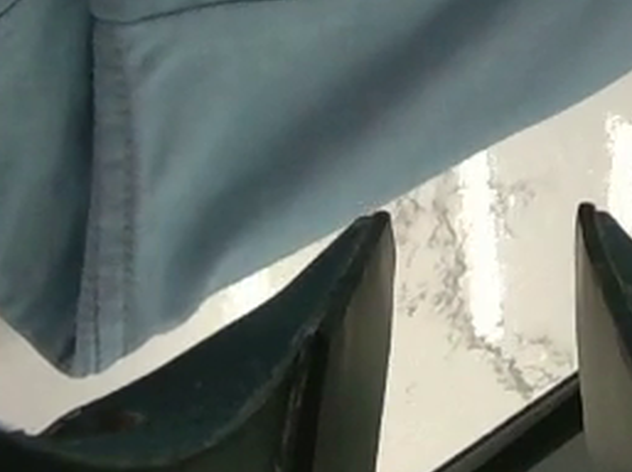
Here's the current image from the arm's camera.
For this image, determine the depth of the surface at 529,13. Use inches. 8.8in
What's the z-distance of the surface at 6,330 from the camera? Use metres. 0.220m
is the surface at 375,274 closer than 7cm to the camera Nope
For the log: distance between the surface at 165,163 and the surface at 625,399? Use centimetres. 12.7cm
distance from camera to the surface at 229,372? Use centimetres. 8.8cm
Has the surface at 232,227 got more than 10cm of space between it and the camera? Yep
